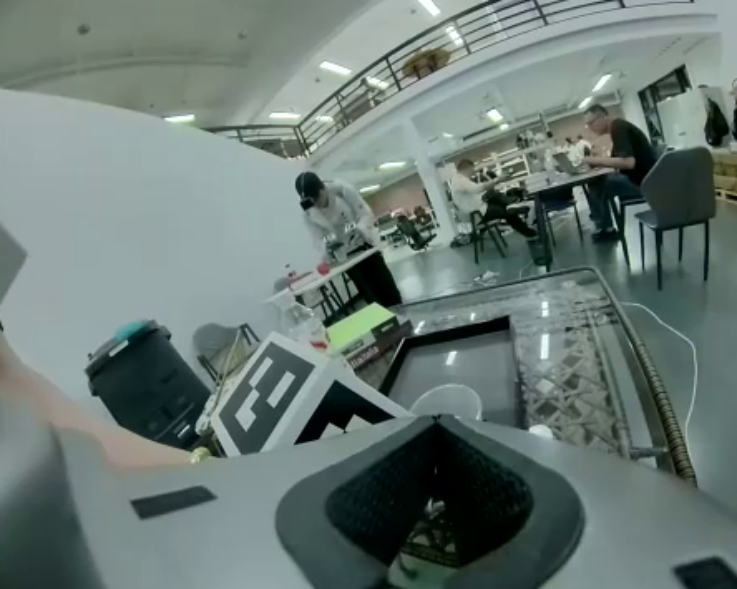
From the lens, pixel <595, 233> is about 6 ft away.
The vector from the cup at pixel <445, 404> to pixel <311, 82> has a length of 19 ft.
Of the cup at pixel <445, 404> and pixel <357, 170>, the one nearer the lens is the cup at pixel <445, 404>.
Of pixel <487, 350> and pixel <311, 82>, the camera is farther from pixel <311, 82>.
